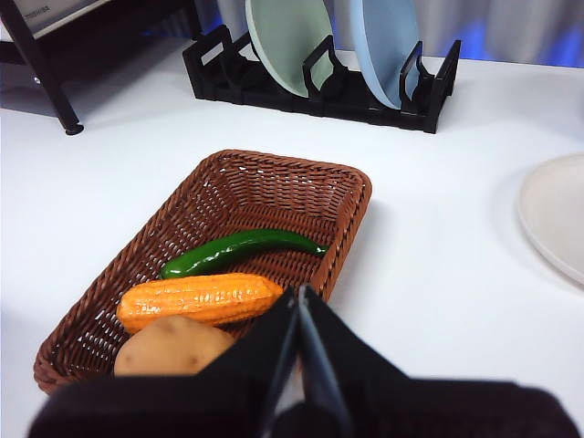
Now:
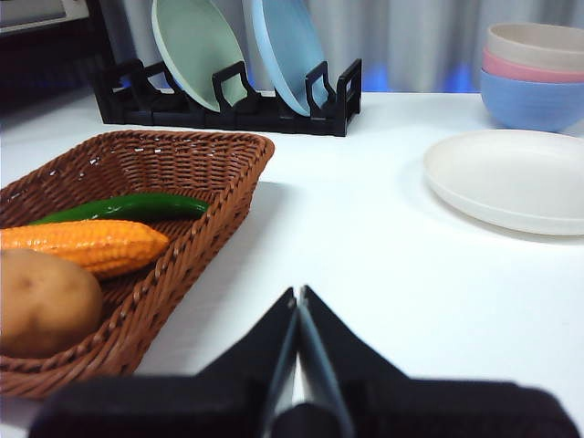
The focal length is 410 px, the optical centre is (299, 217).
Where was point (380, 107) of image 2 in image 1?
[474, 85]
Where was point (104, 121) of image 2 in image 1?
[196, 96]
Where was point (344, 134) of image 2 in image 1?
[434, 131]
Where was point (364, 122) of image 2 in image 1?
[457, 110]
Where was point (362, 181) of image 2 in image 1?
[452, 202]
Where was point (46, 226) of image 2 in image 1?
[190, 282]
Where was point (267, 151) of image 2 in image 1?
[367, 191]
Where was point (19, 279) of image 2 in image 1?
[188, 358]
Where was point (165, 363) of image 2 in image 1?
hidden
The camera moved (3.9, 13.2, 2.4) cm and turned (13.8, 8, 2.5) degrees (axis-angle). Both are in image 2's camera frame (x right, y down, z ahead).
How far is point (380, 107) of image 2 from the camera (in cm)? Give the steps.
Match in image 1: (474, 85)
Lens distortion: small
With the camera's turn undone = (474, 85) rotated by (-13.8, -8, -2.5) degrees = (400, 186)
Disparity in y = 186 - 107 = 79 px
Pixels from centre = 186 - 217 = -31 px
Depth = (focal length · move down - pixels from centre · move ahead) / disparity = (410 · 13.2 - (-31) · 2.4) / 79 = (5412 - (-74.4)) / 79 = 5486.4 / 79 = 69.4 cm
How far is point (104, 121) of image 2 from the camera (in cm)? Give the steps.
Match in image 1: (196, 96)
Lens distortion: small
With the camera's turn undone = (196, 96) rotated by (-13.8, -8, -2.5) degrees = (135, 201)
Disparity in y = 201 - 121 = 80 px
Pixels from centre = 201 - 217 = -16 px
Depth = (focal length · move down - pixels from centre · move ahead) / disparity = (410 · 13.2 - (-16) · 2.4) / 80 = (5412 - (-38.4)) / 80 = 5450.4 / 80 = 68.1 cm
